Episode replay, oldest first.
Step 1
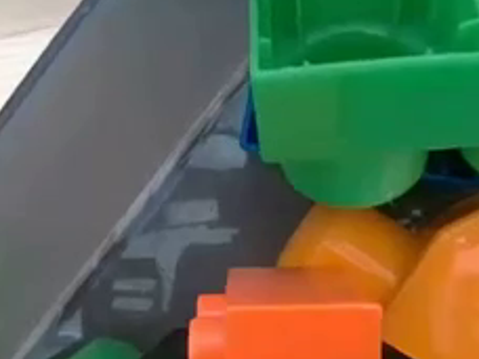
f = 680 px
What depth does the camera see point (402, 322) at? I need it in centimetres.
12

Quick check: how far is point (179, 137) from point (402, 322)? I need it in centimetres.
7

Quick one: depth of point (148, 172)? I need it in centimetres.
16

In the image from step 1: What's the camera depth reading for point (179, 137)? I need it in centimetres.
16

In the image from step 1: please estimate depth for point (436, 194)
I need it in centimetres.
13

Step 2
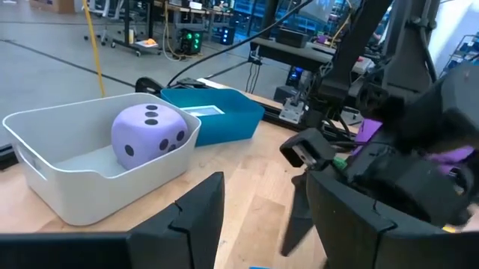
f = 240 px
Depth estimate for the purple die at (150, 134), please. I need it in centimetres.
31

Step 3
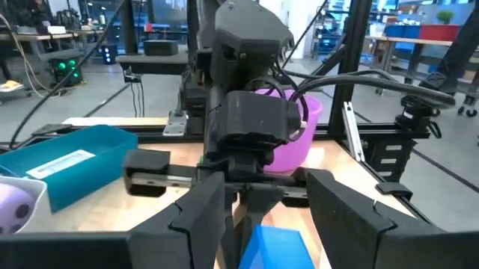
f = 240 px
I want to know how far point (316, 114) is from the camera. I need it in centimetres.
43

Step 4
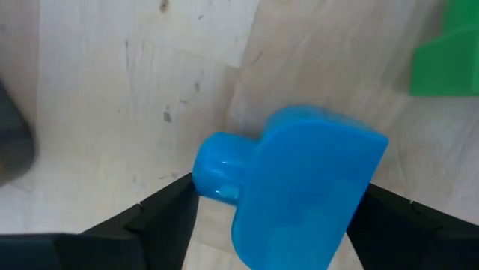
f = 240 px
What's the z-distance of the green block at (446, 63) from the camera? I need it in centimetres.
7

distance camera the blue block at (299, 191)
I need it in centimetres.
8

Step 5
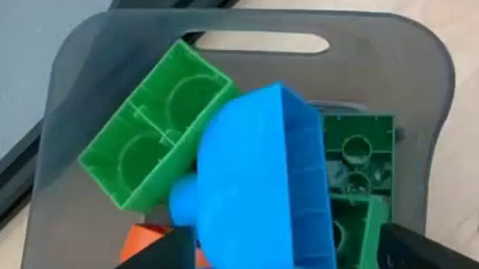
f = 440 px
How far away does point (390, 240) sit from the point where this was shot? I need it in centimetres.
10

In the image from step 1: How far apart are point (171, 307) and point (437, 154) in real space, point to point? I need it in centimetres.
7

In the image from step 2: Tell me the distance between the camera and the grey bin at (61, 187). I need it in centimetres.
22

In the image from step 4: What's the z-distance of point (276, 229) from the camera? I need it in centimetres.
8

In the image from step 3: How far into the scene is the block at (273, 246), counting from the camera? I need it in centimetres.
15

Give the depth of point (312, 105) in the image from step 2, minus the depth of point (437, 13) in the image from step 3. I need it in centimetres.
-293

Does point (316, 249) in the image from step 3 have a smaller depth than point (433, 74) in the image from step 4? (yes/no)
no

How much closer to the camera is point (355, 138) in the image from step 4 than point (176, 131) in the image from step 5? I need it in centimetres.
9

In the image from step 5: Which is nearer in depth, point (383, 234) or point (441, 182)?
point (383, 234)

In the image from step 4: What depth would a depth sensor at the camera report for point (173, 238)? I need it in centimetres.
8

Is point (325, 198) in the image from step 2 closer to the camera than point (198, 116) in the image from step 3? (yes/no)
yes

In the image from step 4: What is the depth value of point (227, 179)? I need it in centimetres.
9

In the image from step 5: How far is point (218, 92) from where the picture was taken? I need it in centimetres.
16

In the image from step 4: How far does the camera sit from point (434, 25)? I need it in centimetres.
9

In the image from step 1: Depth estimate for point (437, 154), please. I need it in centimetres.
12

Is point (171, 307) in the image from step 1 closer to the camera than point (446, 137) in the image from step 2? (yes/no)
yes

